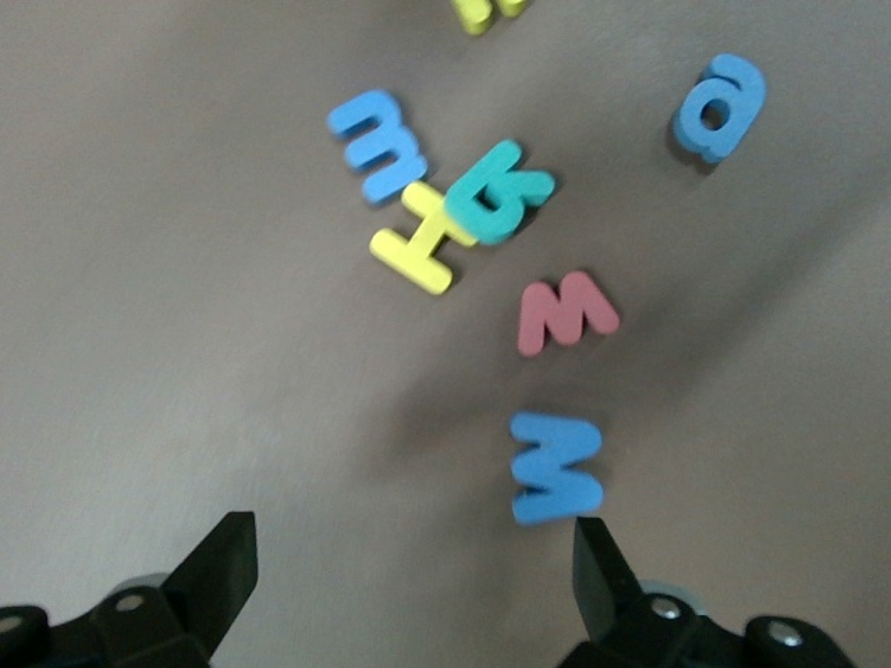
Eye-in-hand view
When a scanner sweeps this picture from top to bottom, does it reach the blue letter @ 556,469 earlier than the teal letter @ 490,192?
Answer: no
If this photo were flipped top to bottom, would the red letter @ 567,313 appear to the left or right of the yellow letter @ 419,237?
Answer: right
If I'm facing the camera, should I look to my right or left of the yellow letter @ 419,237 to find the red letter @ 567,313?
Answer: left
